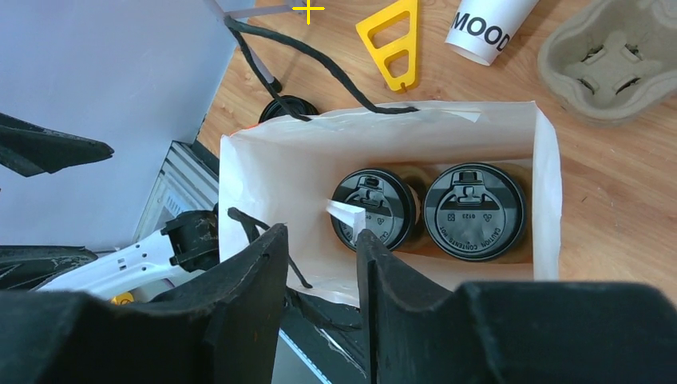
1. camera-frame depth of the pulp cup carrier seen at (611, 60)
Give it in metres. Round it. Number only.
0.33
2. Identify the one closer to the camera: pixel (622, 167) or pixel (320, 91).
pixel (622, 167)
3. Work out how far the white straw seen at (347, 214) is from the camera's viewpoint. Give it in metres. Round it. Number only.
0.32
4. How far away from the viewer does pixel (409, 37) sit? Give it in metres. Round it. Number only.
0.46
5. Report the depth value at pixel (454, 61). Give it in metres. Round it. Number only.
0.44
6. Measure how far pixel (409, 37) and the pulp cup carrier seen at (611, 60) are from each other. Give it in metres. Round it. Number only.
0.23
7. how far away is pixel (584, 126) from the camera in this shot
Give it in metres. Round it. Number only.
0.37
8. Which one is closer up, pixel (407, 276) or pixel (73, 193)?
pixel (407, 276)
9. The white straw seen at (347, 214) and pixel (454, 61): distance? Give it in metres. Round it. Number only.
0.27
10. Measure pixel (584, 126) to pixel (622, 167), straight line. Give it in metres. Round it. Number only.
0.06
